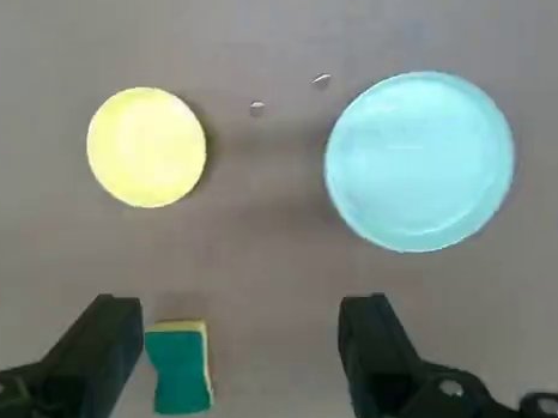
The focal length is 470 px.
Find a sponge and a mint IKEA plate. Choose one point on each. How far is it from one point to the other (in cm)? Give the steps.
Sponge: at (181, 365), depth: about 51.6 cm
Mint IKEA plate: at (419, 161), depth: about 47.6 cm
Difference in the image plane: about 34.2 cm
Depth difference = 51.6 - 47.6 = 4.0 cm
Distance = sqrt(difference in the image plane^2 + depth difference^2) = sqrt(34.2^2 + 4.0^2) = 34.4 cm
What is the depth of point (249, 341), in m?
0.534
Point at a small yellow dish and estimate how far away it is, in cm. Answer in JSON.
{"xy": [146, 146], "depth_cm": 49.2}
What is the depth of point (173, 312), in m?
0.535
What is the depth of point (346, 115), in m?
0.462
